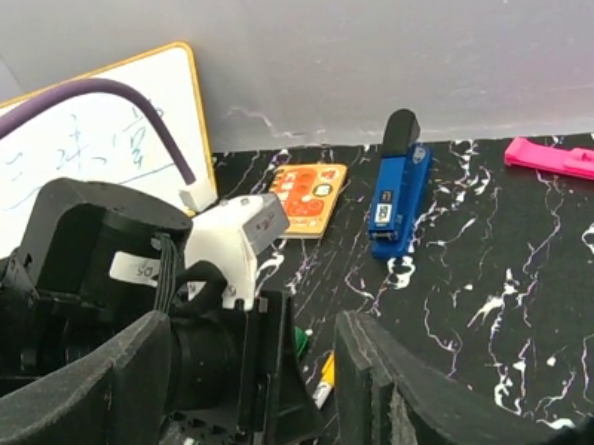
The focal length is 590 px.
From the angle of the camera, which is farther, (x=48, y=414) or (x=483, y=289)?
(x=483, y=289)

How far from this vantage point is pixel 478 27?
55.3cm

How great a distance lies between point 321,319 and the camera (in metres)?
0.496

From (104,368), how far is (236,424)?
0.250 m

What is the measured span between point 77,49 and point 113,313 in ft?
1.930

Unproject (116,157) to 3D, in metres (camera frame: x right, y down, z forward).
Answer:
(-0.207, -0.073, 0.668)

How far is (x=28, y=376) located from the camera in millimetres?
246

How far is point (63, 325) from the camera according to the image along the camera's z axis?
259 millimetres

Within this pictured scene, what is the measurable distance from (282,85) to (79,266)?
46.4cm

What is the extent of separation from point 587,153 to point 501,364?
0.718 ft

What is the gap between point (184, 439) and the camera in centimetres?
45.0

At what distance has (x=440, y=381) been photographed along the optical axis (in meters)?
0.094

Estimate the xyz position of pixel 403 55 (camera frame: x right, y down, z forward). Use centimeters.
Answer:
(10.6, -16.7, 59.9)

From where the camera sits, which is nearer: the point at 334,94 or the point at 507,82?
the point at 507,82

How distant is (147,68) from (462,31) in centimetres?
35.2

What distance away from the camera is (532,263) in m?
0.467

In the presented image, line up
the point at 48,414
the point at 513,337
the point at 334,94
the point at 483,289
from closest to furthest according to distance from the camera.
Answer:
1. the point at 48,414
2. the point at 513,337
3. the point at 483,289
4. the point at 334,94

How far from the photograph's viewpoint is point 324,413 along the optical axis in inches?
16.85

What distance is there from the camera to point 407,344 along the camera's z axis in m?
0.449

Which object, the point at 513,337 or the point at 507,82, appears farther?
the point at 507,82

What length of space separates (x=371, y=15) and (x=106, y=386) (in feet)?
1.816

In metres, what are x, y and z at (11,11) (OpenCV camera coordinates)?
(-0.364, -0.269, 0.744)

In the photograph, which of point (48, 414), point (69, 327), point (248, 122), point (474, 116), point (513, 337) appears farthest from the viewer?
point (248, 122)
